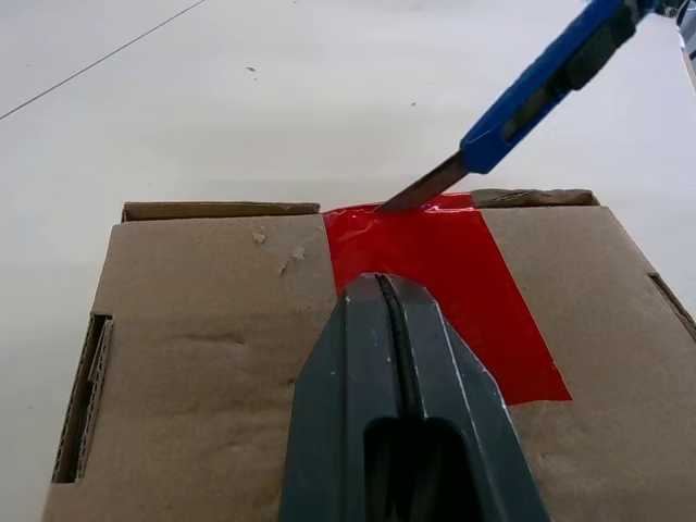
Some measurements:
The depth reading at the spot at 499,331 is ten centimetres.
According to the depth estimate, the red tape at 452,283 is eleven centimetres from the camera.
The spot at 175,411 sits nine centimetres from the camera.
